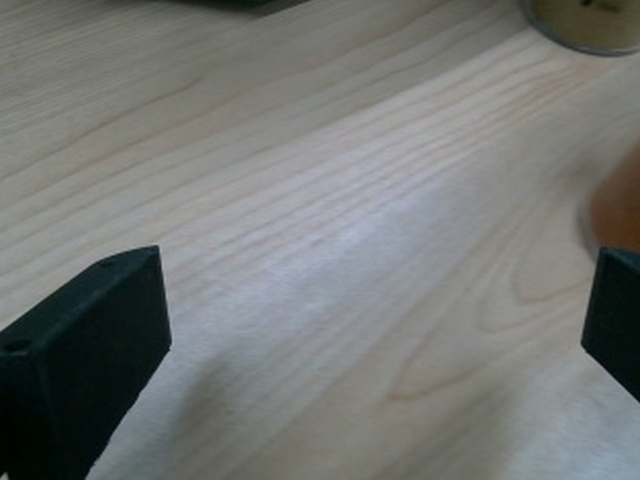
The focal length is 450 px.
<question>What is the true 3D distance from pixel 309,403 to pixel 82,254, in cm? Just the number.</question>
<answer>8.7</answer>
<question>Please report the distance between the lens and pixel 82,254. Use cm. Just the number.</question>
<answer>14.4</answer>
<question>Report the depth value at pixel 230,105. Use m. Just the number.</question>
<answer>0.181</answer>
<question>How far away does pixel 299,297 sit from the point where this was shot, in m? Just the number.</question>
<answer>0.139</answer>
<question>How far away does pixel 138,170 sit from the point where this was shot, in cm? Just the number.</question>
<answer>16.1</answer>
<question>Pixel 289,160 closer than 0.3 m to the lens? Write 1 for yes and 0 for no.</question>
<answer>1</answer>
